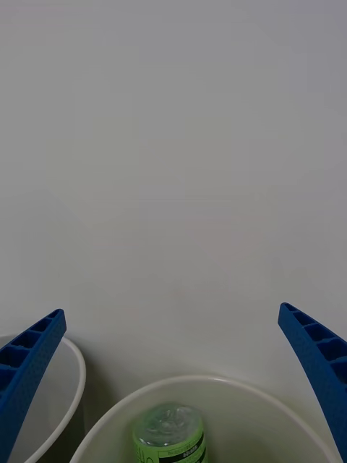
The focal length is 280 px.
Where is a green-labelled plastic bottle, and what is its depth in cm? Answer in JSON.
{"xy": [170, 434], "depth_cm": 25.5}
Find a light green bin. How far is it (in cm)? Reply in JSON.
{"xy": [196, 387], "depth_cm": 28.6}
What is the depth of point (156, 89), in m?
0.24
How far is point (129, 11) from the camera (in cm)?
24.5
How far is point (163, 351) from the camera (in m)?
0.30
